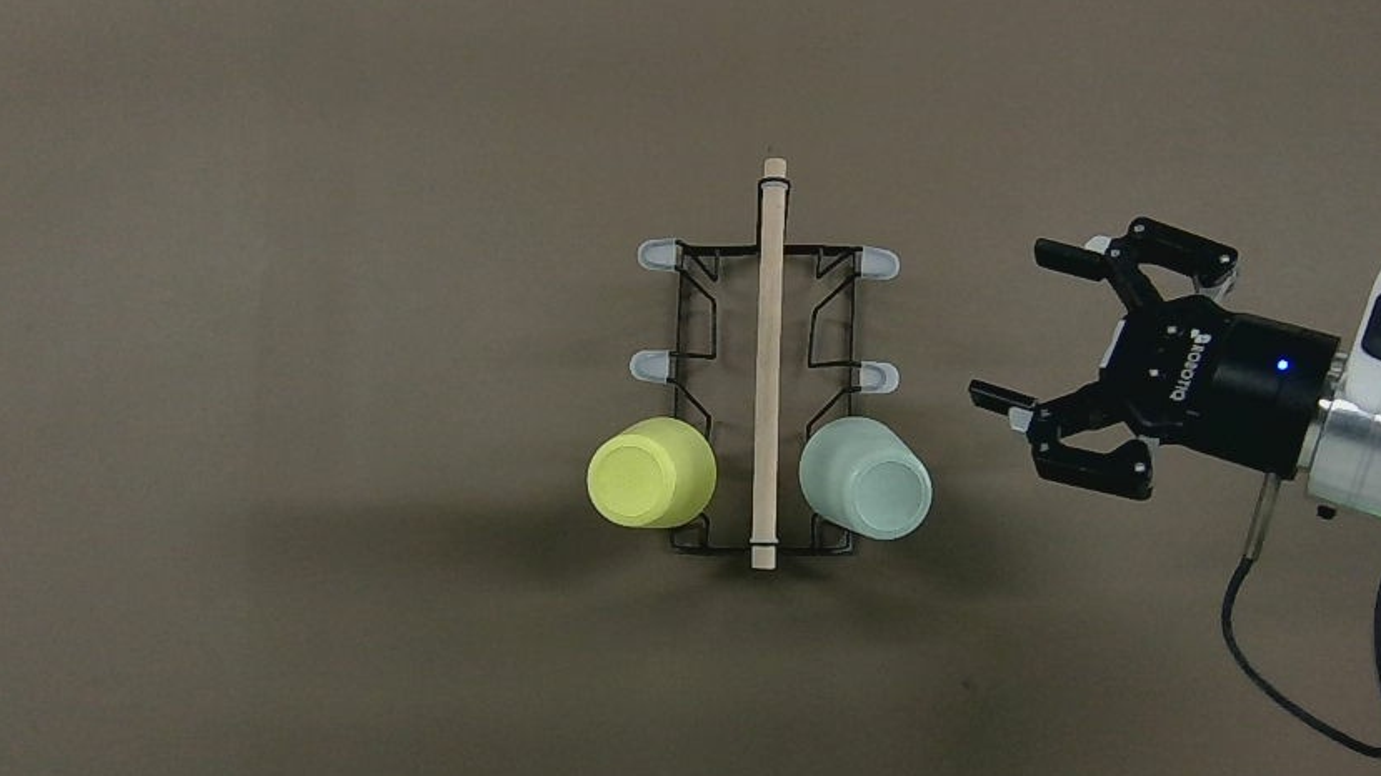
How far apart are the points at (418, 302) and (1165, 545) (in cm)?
58.9
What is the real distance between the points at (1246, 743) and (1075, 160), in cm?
45.1
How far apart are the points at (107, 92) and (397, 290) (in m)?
0.276
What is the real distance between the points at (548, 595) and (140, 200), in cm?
43.8
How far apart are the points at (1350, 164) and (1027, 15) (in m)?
0.273
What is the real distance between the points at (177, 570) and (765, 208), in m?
0.515
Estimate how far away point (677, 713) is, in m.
0.835
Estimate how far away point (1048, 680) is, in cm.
83.7
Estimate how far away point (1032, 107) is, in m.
0.882
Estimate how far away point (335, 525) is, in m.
0.846
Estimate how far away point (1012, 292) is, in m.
0.872
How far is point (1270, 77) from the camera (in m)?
0.883
